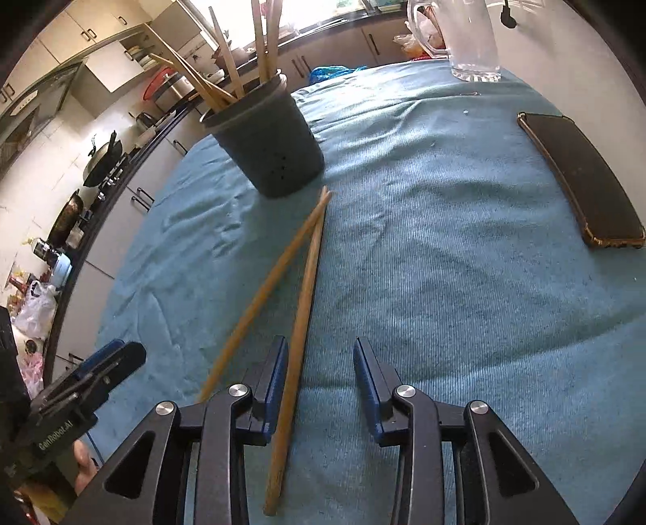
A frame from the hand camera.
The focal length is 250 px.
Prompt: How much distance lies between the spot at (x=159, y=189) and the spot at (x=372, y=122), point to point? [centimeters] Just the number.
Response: 118.1

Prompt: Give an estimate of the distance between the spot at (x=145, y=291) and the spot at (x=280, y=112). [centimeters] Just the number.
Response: 26.5

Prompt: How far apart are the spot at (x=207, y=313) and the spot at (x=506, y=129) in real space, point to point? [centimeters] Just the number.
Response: 32.3

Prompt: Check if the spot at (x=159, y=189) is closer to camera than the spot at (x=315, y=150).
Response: No.

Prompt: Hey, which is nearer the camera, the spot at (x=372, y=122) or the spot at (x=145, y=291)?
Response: spot at (x=372, y=122)

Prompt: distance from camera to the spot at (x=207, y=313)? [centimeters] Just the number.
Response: 19.3

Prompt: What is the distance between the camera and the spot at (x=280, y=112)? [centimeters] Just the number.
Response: 15.8

